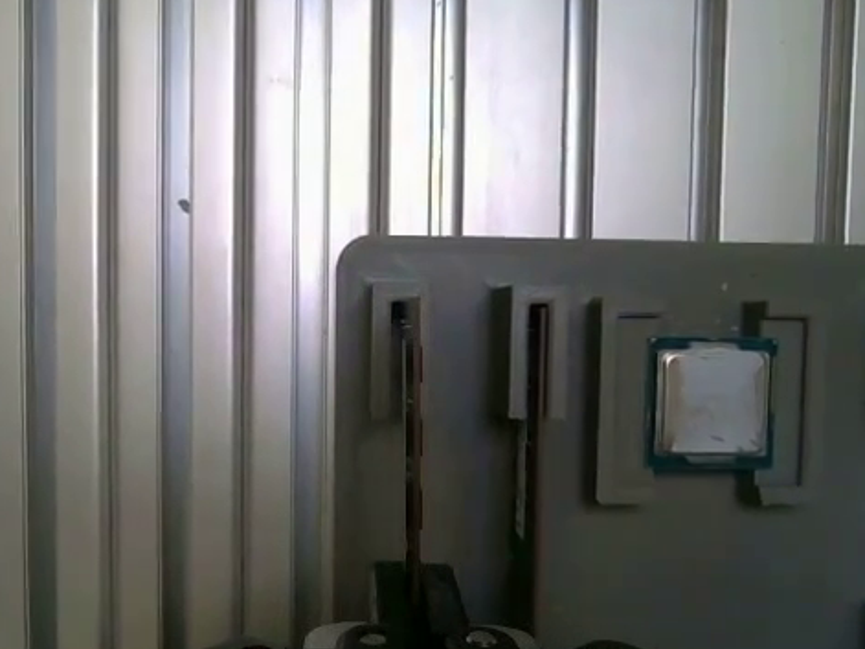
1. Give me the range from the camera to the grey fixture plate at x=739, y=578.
It's about 21 cm away.
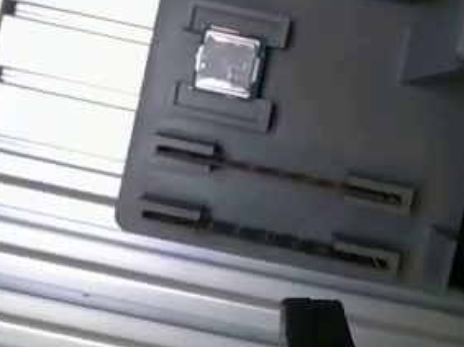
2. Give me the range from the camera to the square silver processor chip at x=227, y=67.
It's about 36 cm away.
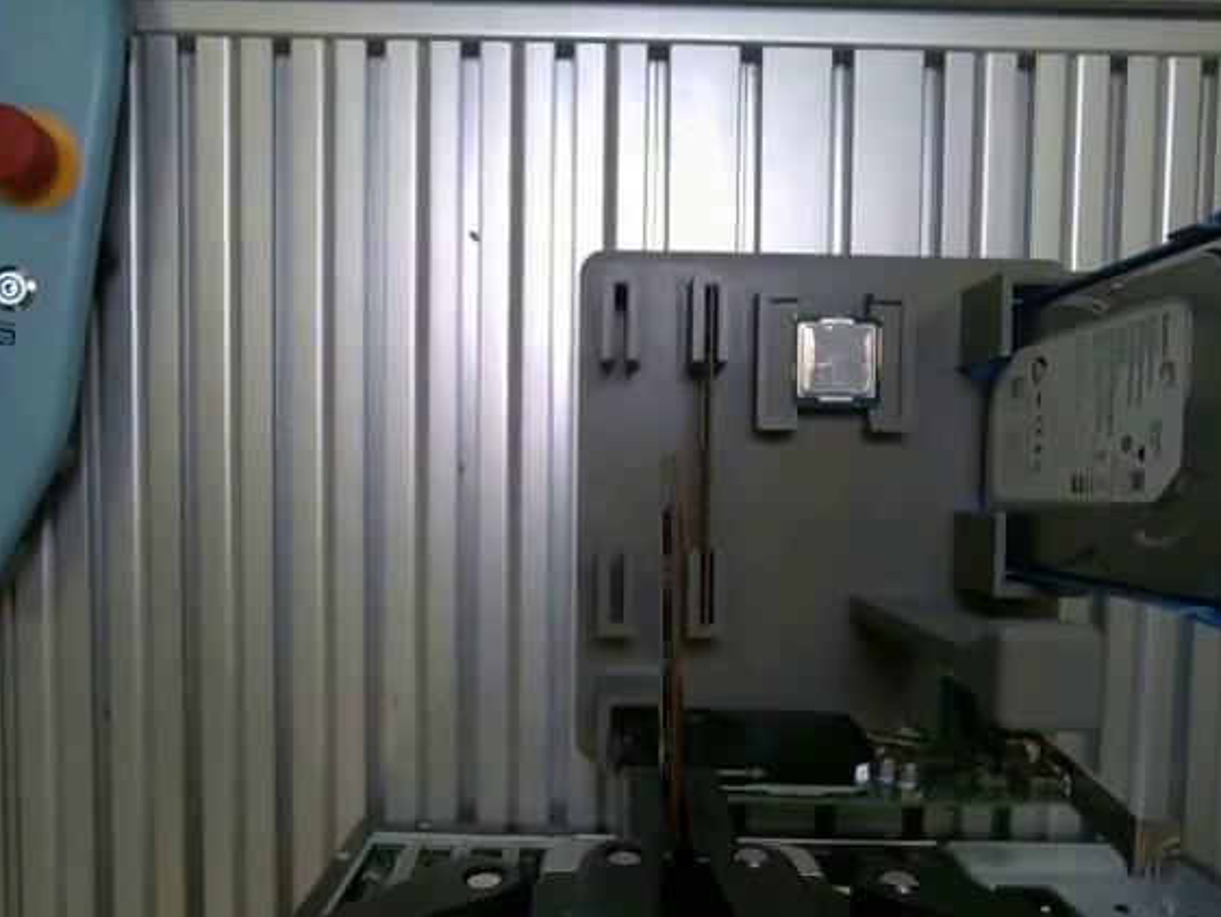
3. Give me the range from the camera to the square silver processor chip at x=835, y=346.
It's about 35 cm away.
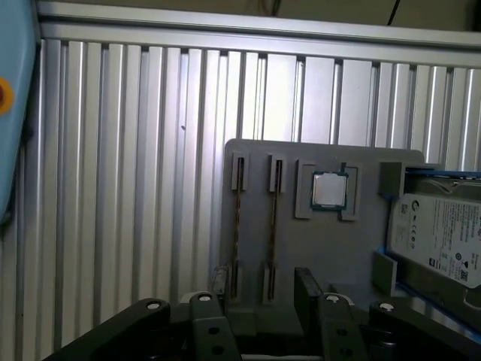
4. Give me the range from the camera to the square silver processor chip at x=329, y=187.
It's about 29 cm away.
